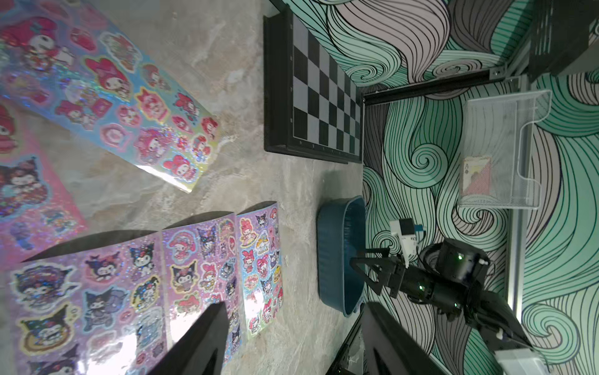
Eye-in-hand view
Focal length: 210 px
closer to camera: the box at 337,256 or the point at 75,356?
point at 75,356
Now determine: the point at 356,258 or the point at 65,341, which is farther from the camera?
point at 356,258
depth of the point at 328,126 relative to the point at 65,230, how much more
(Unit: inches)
9.9
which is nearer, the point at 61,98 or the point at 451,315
point at 61,98
